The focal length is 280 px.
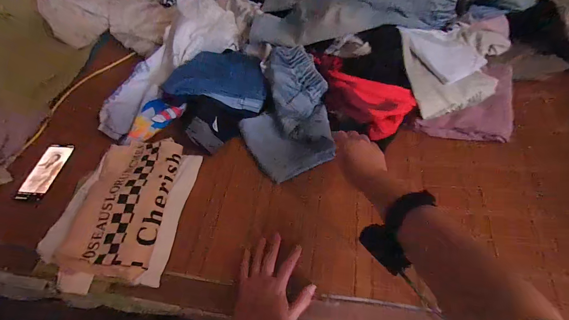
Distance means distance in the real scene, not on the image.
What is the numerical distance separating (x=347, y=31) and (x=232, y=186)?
1.401ft

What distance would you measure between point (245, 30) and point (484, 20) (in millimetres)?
618

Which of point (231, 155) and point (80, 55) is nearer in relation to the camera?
point (231, 155)

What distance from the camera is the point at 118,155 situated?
0.617 metres

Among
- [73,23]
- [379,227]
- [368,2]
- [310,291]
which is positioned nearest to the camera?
[379,227]

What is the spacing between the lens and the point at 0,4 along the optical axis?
80.2 cm

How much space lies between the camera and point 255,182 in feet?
1.973

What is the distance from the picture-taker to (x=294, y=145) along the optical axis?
62.5cm

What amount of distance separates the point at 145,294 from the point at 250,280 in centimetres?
19.2

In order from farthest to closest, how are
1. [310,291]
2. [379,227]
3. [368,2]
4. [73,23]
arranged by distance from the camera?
[73,23] > [368,2] > [310,291] > [379,227]

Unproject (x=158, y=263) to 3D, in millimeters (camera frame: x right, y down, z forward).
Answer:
(-231, 190, 506)

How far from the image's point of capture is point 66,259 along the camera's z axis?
48.7 centimetres

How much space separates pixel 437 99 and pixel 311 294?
1.582 ft

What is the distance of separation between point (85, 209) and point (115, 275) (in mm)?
153

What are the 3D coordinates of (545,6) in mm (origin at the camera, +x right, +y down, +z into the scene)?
(667, -392, 704)

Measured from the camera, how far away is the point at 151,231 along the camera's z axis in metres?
0.517

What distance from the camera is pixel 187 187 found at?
0.601 m

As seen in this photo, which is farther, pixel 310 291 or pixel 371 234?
pixel 310 291

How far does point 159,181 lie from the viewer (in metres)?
0.575

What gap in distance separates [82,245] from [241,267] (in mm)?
288

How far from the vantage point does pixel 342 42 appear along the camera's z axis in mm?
621

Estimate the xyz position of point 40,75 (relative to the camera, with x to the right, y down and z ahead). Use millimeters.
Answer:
(-757, -263, 855)

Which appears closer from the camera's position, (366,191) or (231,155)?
(366,191)
